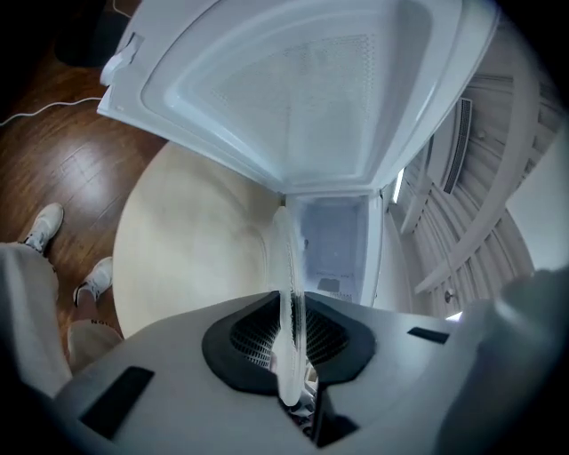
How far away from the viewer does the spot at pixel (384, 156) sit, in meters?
roughly 0.137 meters
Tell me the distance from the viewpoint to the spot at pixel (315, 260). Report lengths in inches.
roughly 20.2 inches
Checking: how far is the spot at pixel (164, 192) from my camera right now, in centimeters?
roughly 10.7 centimeters
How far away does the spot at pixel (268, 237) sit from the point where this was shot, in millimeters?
roughly 307 millimeters
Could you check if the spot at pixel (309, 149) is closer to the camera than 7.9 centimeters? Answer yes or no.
no
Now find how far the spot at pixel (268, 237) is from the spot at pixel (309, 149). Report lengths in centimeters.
roughly 20.5 centimeters
